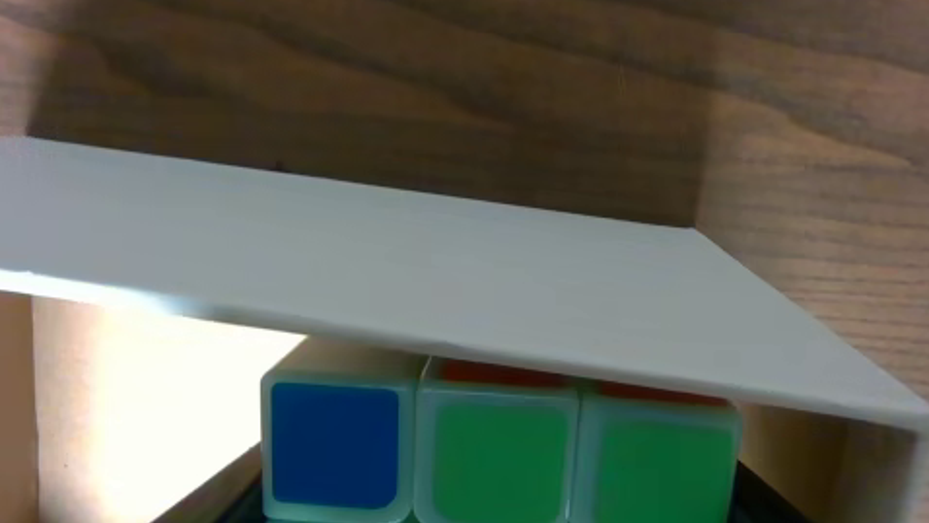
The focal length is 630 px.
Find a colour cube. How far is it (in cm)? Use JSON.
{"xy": [496, 413], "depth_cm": 7.2}
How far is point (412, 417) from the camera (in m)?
0.072
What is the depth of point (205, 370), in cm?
18.4
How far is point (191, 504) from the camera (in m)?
0.076
